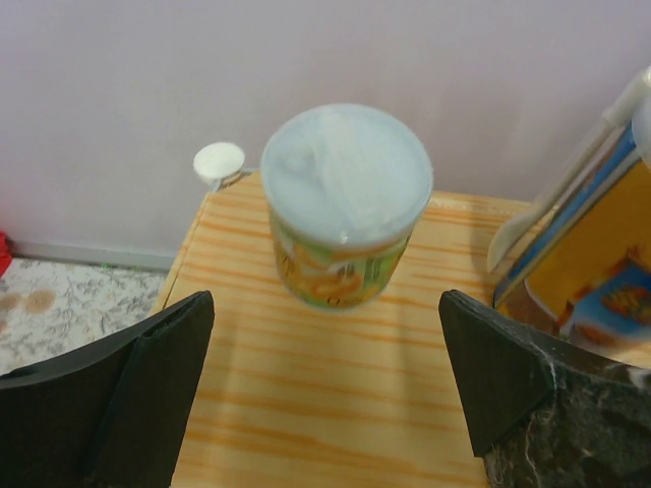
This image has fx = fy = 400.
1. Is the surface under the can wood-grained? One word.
Yes
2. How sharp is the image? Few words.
Slightly soft and blurry
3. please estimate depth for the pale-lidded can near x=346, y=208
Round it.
approx. 16 centimeters
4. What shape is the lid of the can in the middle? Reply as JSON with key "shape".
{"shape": "round"}
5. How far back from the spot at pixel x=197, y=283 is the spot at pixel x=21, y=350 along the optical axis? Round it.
approx. 28 centimeters
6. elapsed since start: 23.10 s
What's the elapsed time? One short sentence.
The elapsed time is 23.10 s.
